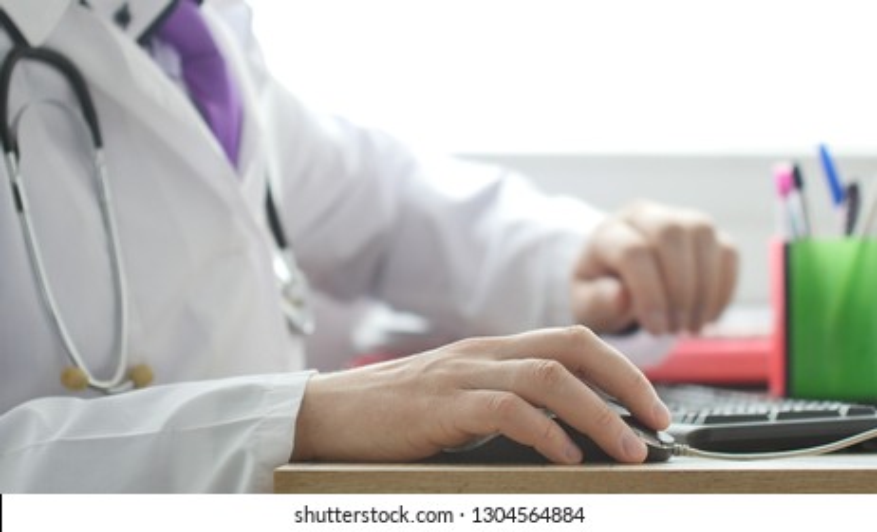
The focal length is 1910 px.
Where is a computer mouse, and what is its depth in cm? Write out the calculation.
Location: (532, 456)
Edge pixels: (426, 460), (672, 441)
Size in the image = √((672 - 426)² + (460 - 441)²) = 247 px
True size ≈ 10.5 cm
Distance from the camera = focal length · true size / size in the image = 1910 · 10.5 / 247 = 81.2 cm
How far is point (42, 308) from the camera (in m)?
0.959
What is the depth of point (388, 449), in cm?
81.6
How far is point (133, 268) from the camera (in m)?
1.007
